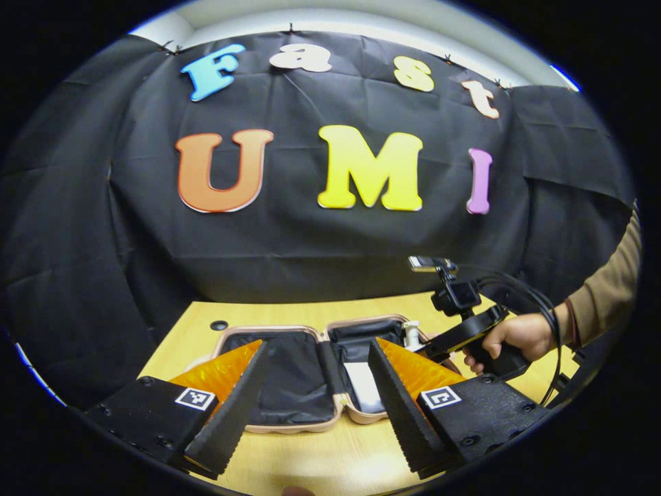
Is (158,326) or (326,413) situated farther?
(158,326)

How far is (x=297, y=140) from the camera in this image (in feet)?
1.866

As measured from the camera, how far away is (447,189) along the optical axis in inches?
26.97

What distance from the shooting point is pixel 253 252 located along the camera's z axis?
23.83 inches

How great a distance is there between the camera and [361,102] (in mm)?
568

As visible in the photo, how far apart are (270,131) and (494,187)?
909 mm

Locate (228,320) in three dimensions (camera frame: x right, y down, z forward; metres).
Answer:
(-0.277, 0.226, 0.521)

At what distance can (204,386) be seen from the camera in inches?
2.67

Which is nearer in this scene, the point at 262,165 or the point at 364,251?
the point at 262,165

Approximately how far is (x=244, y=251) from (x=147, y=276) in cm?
37.7

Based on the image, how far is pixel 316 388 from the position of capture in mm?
298

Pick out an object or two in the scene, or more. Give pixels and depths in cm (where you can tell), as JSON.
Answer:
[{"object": "case", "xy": [280, 381], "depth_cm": 30.5}, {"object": "cable", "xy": [555, 324]}, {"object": "white tube", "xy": [363, 396], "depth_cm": 30.8}, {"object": "suitcase", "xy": [289, 419]}]

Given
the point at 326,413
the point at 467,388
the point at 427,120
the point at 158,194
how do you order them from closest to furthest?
the point at 467,388
the point at 326,413
the point at 158,194
the point at 427,120

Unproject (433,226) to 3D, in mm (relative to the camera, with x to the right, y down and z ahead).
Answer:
(364, -85, 709)

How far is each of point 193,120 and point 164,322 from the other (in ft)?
2.561

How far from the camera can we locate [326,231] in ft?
2.090

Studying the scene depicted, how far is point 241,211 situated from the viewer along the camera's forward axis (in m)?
0.576

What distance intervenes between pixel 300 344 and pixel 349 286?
32.3 cm
